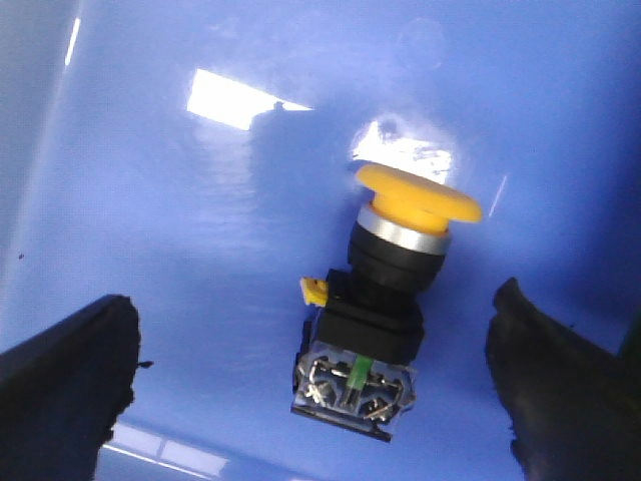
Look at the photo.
How far is the spot at pixel column 468, row 373 from where the picture was taken? (in mm) Number only. -> 178
I'd like to know which is nearer the camera: the spot at pixel column 593, row 112 or the spot at pixel column 114, row 394. -> spot at pixel column 114, row 394
Please verify whether the lens is less than 310 mm from the spot at pixel column 332, row 170. Answer yes or no. -> Yes
Estimate the distance from the camera to the spot at pixel column 146, row 327. (in mm) Number only. -> 178
what depth is the spot at pixel column 189, row 93 at
(in mm) Number only. -> 166
Measure the straight-line distance from the spot at pixel column 146, row 327 to the spot at pixel column 468, row 373. (in mm) Number only. -> 117
distance from camera to the spot at pixel column 174, row 334? (in mm) Number only. -> 178
